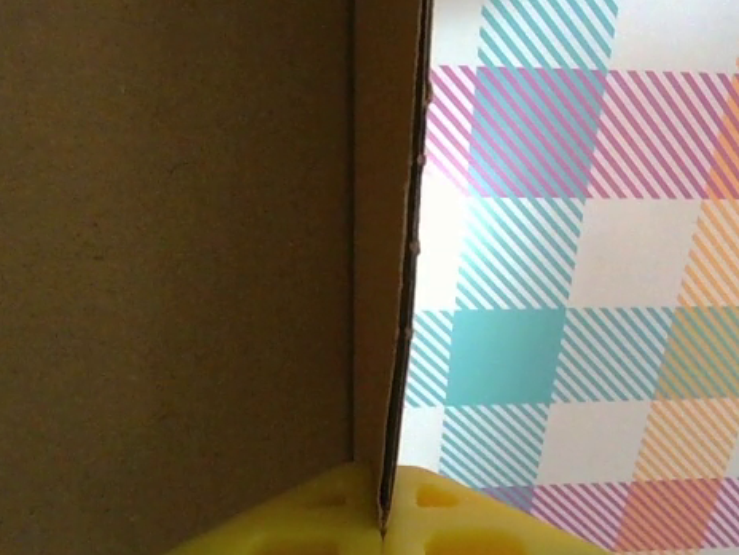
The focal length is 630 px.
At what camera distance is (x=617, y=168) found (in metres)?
0.43

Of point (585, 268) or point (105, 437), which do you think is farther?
point (585, 268)

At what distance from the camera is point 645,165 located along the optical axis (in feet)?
1.42

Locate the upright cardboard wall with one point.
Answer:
(387, 198)

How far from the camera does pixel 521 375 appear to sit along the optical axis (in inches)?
19.65

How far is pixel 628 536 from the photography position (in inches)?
23.13

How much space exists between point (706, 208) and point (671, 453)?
227 millimetres

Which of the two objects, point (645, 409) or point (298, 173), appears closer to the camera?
point (298, 173)

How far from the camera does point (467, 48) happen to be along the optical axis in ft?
1.28

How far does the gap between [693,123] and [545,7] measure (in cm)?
13.5

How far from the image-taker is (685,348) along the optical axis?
19.77 inches

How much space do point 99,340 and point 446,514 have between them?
7.4cm

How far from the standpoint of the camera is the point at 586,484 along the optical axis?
0.56 metres

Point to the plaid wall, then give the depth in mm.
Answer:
(666,198), 446 mm

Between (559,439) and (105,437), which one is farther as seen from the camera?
(559,439)

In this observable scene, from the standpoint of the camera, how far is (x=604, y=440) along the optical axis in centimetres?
53.6

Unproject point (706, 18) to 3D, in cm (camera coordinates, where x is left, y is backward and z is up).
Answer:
(-21.7, -39.5, 16.7)

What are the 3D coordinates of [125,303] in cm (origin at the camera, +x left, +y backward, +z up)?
(4.5, -11.4, -0.5)

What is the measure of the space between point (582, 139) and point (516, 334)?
0.502 feet
